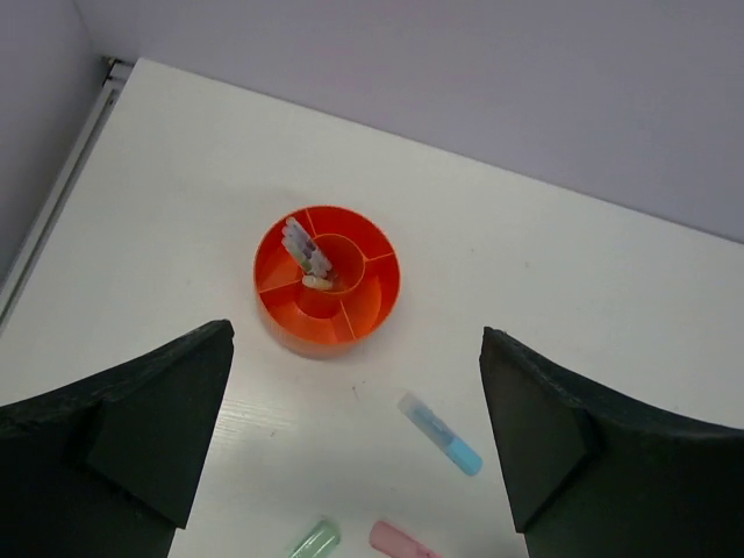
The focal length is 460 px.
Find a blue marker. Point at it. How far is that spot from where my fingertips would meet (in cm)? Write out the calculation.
Where the fingertips would meet: pixel (353, 334), depth ≈ 14.9 cm
Blue marker: pixel (441, 433), depth ≈ 51.8 cm
Forward = object depth − fingertip depth = 51.8 − 14.9 = 36.9 cm
Right of the fingertips ≈ 8.4 cm
Down from the fingertips ≈ 15.4 cm
Straight-line distance = √(forward² + right² + down²) = √(36.9² + 8.4² + 15.4²) = 40.9 cm
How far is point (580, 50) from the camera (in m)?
0.48
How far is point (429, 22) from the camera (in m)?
0.48
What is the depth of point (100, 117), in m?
0.57
